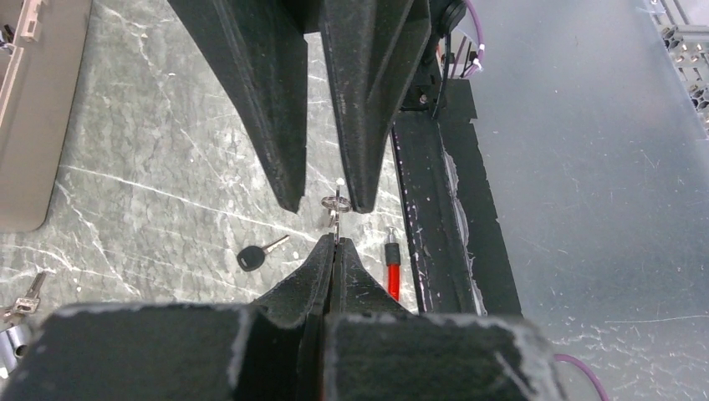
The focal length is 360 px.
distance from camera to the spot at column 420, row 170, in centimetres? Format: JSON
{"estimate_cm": 47.0}

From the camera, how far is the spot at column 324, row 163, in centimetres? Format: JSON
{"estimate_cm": 45.7}

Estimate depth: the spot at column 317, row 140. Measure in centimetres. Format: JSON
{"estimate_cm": 46.6}

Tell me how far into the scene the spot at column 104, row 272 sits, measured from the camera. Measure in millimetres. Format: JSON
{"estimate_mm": 383}

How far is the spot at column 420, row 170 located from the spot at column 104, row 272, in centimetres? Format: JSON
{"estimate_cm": 38.3}

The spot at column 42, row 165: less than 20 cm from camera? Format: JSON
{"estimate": false}

